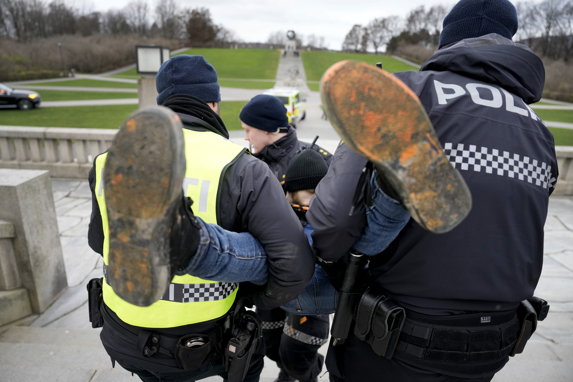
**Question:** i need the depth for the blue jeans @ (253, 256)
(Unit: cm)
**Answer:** The camera is 99.4 cm from the blue jeans @ (253, 256).

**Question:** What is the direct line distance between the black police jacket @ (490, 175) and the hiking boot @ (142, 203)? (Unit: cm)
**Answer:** Roughly 67.9 cm in a straight line.

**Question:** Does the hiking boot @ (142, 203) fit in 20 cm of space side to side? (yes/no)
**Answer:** Yes

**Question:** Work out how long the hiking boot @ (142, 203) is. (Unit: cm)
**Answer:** 31.5 cm, roughly.

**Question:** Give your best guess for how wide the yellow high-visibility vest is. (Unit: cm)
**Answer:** 46.2 cm wide.

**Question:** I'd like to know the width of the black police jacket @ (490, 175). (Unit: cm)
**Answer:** My estimate is 59.8 cm.

